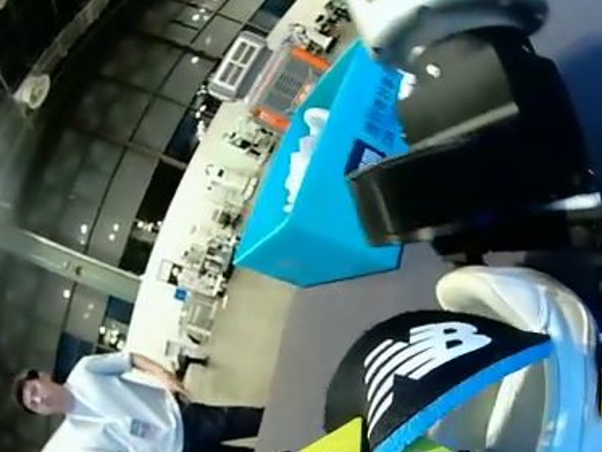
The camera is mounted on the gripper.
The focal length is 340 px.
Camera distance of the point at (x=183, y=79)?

669.3 cm

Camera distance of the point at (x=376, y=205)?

10.7 cm

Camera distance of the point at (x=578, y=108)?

21.8 cm

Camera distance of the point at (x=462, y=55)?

11.5 cm

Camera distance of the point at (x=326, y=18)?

706.5 cm

